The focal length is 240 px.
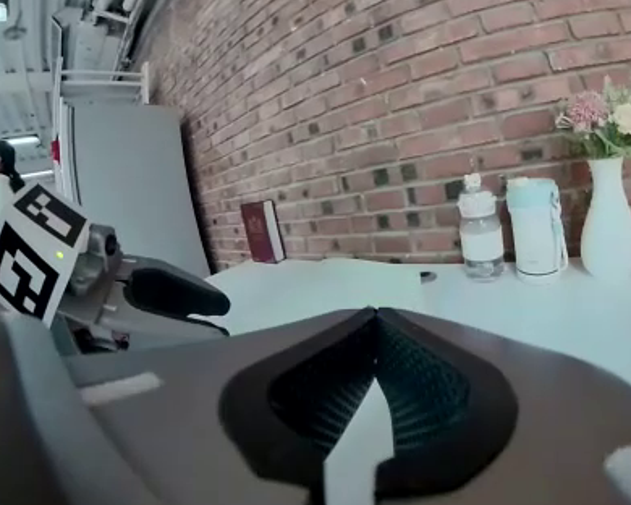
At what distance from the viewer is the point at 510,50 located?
260 mm

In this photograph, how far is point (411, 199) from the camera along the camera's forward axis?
53.0 centimetres

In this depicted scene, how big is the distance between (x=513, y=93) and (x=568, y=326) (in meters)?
0.42

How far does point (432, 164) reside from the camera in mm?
465

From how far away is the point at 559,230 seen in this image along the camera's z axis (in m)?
0.26

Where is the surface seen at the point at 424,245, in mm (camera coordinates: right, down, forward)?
(260, -10, 554)

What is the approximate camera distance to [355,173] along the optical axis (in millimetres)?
605

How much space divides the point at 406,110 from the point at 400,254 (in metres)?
0.36

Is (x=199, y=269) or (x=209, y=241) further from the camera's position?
(x=209, y=241)

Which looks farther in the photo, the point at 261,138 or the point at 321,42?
the point at 261,138

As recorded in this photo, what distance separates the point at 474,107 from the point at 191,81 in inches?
50.61

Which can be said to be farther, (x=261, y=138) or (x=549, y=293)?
(x=261, y=138)

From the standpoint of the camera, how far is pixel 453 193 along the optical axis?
45.9 cm

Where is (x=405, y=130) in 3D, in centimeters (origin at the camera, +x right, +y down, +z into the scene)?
(19.6, -27.2, 47.4)

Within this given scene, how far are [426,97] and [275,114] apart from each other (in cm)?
49.2

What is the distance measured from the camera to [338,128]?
58.4 centimetres

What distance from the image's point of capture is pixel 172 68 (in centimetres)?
113.7

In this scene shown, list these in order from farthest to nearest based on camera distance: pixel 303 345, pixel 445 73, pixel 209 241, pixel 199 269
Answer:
pixel 209 241
pixel 199 269
pixel 445 73
pixel 303 345

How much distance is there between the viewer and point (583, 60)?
0.18 meters

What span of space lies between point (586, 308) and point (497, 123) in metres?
0.37

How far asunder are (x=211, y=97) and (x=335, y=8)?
2.301 ft

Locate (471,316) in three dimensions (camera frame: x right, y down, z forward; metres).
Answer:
(0.234, 0.112, 0.336)

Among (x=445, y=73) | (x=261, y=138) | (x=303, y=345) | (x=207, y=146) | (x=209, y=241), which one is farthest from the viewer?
(x=209, y=241)
